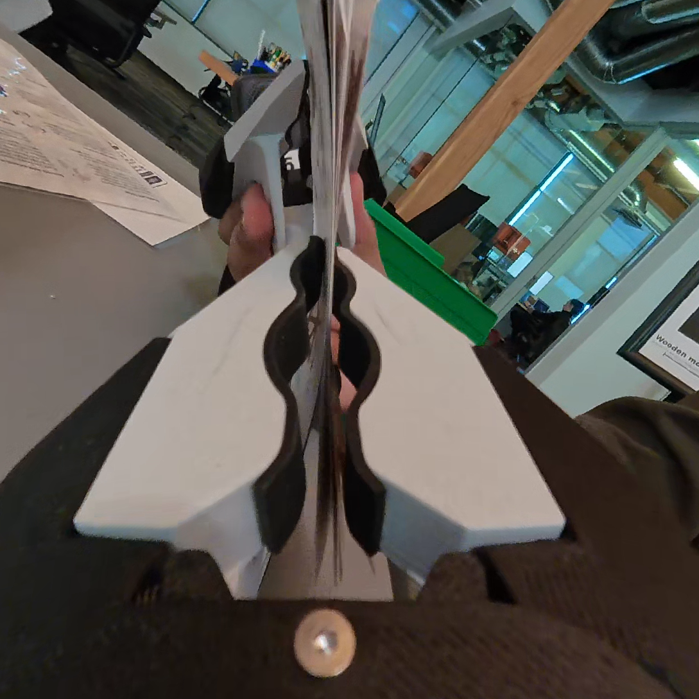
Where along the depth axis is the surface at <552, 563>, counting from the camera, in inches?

about 2.6 inches

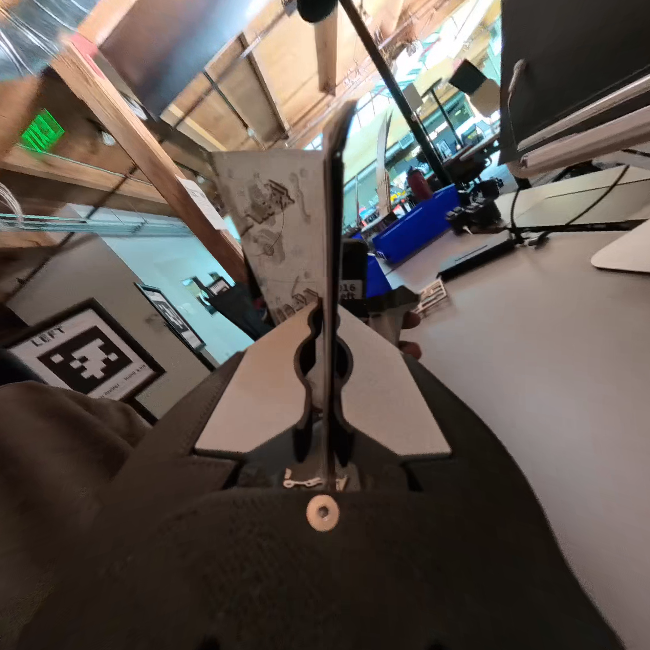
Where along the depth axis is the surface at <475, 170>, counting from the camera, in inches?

about 118.9 inches

